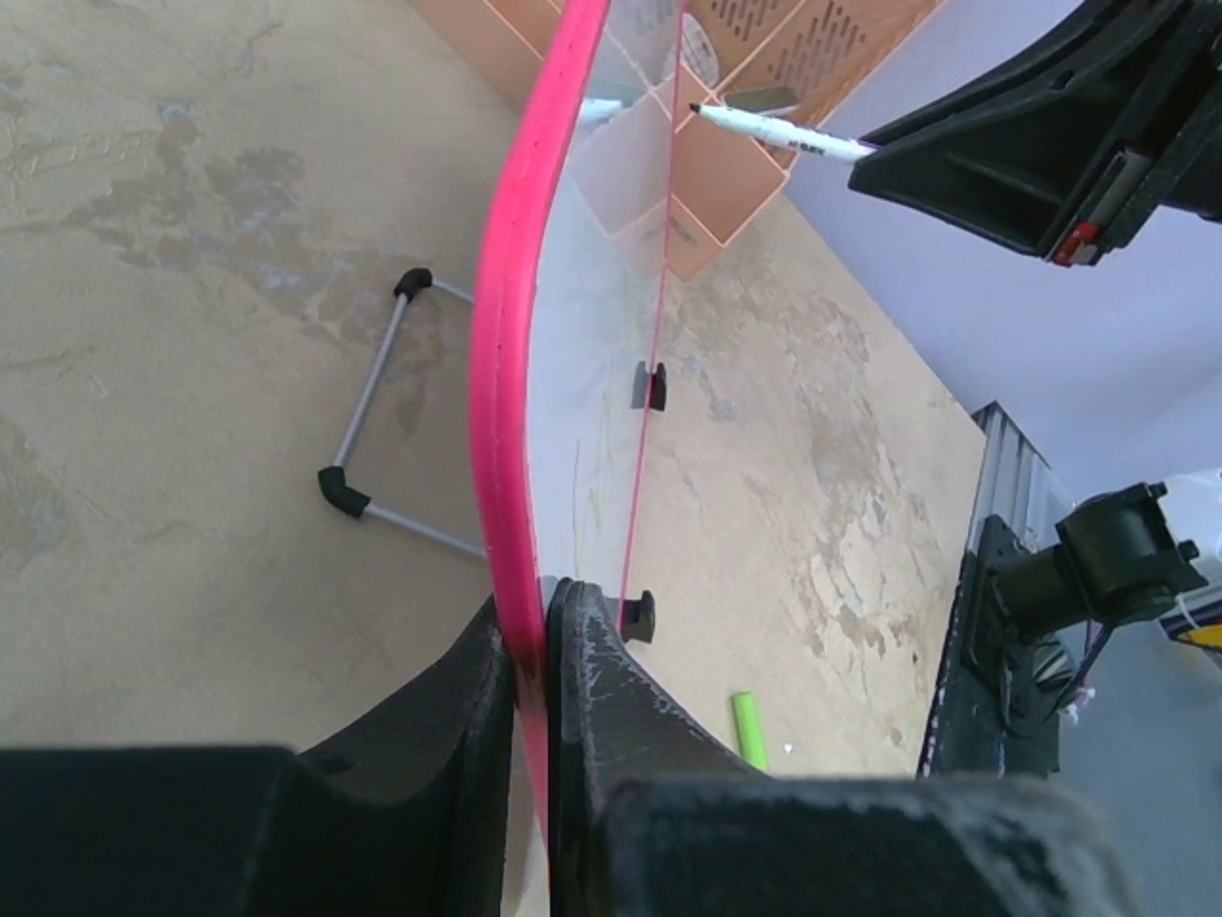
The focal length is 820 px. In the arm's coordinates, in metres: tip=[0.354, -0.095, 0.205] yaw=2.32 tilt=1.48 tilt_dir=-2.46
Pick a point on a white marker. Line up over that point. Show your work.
White marker: at (774, 132)
Going straight down, the gripper lands at: (249, 816)
Gap right in the picture ~ 0.097 m
Gap up in the picture ~ 0.236 m
Picture right, in the arm's axes = (cos(yaw), sin(yaw)) = (cos(2.32), sin(2.32)) = (-0.681, 0.732)
Picture up, in the arm's axes = (-sin(yaw), cos(yaw)) = (-0.732, -0.681)
Move = gap right * picture right + gap up * picture up = 0.097 * (-0.681, 0.732) + 0.236 * (-0.732, -0.681) = (-0.239, -0.090) m
New position = tip + move = (0.354, -0.095) + (-0.239, -0.090) = (0.115, -0.185) m
Length of the move = sqrt((-0.239)**2 + (-0.090)**2) = 0.255 m
Lined up before the move (within 0.02 m)? 0.255 >= 0.02, so no
